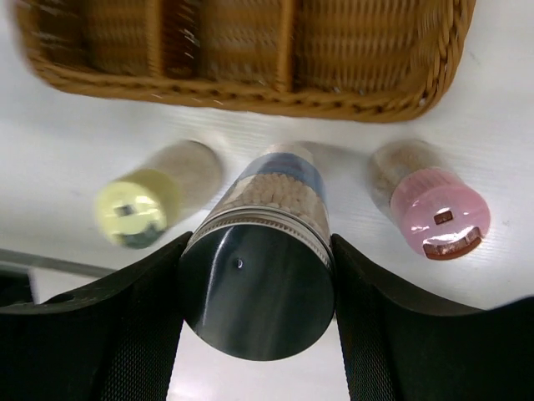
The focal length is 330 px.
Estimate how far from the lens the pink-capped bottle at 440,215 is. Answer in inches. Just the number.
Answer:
7.0
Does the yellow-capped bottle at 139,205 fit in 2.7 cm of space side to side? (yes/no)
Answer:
No
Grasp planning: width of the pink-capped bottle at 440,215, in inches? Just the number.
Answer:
1.7
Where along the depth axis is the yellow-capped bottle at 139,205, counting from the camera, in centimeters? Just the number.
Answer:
20.3
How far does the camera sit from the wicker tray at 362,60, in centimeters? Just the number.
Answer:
24.6
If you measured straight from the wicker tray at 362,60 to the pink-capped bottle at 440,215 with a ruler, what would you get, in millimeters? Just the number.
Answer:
134
